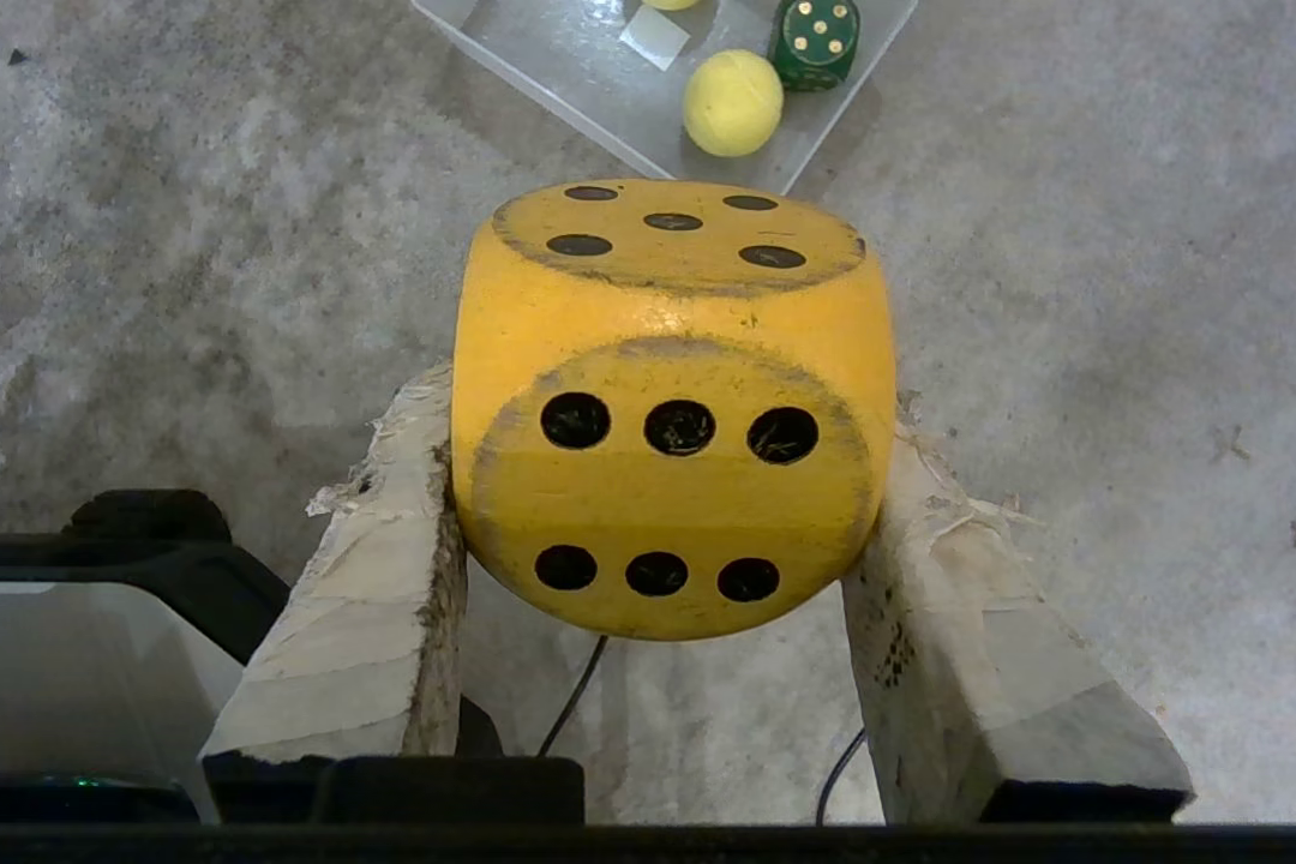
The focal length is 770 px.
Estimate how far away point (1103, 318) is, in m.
0.55
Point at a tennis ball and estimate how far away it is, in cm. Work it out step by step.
Position in the image: (736, 97)
Edges: (733, 49), (733, 156)
Size in the image = 156 - 49 = 107 px
True size ~ 6.5 cm
Distance from the camera = focal length * true size / size in the image = 770 * 6.5 / 107 = 46.8 cm
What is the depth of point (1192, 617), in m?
0.58
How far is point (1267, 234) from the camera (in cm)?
54.1
